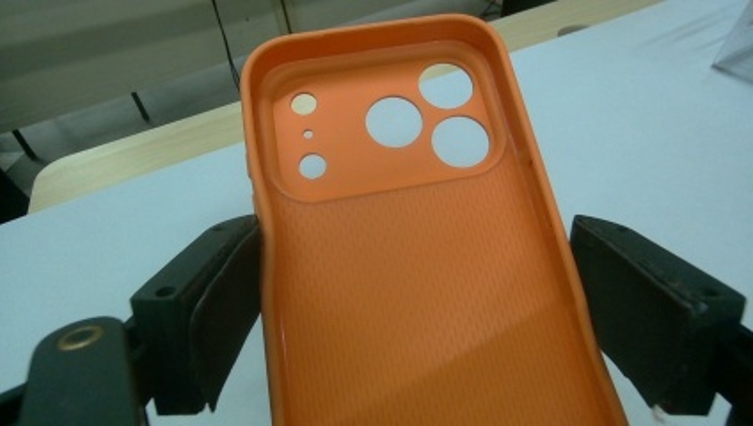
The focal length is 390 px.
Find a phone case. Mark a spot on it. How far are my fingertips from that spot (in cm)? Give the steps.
Where the fingertips would meet: pixel (412, 235), depth ≈ 11.2 cm
Phone case: pixel (418, 267), depth ≈ 8.8 cm
Ahead = object depth - fingertip depth = 8.8 - 11.2 = -2.4 cm
Right of the fingertips ≈ -0.1 cm
Down from the fingertips ≈ 0.6 cm
Total distance = sqrt(ahead^2 + right^2 + down^2) = sqrt((-2.4)^2 + (-0.1)^2 + 0.6^2) = 2.5 cm
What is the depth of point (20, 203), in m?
0.958
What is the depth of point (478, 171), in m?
0.094
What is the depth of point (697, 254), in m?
0.207
